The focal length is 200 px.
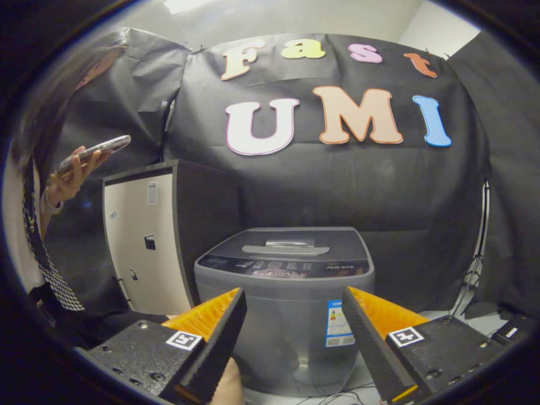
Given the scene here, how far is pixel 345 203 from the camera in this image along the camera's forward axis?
0.658m

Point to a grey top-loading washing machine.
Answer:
(284,312)

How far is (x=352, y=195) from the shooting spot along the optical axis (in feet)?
2.145

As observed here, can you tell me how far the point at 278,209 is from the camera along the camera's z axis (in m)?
0.698

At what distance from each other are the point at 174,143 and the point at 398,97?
1.027 metres

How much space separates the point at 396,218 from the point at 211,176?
26.07 inches

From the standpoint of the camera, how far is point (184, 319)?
0.093 m

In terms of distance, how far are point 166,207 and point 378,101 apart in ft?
2.856

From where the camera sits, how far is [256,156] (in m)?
0.703

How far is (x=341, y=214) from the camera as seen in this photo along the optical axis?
66.2cm

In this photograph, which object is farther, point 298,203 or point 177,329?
point 298,203

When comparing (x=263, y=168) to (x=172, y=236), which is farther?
(x=263, y=168)

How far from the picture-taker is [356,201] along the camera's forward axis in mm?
652

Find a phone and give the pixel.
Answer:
(112, 144)

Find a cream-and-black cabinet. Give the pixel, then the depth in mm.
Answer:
(148, 245), 437 mm

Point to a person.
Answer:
(51,184)

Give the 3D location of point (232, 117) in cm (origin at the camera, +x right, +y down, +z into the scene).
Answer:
(-16.1, -39.4, 72.9)

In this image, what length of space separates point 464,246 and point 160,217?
1214mm

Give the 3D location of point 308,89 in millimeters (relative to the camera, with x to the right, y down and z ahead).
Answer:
(138, -537, 682)

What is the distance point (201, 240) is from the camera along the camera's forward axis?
492 millimetres
